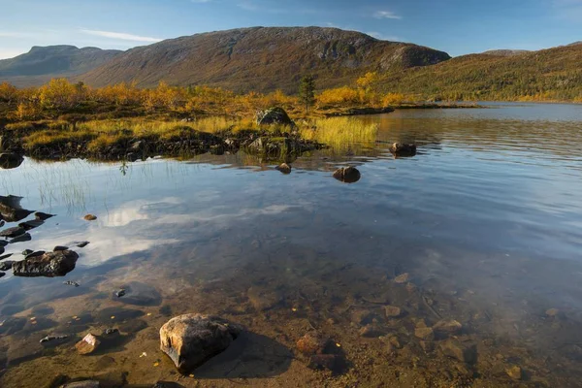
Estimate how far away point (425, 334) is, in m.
5.53
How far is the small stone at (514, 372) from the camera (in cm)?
471.9
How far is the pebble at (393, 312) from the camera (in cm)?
609.4
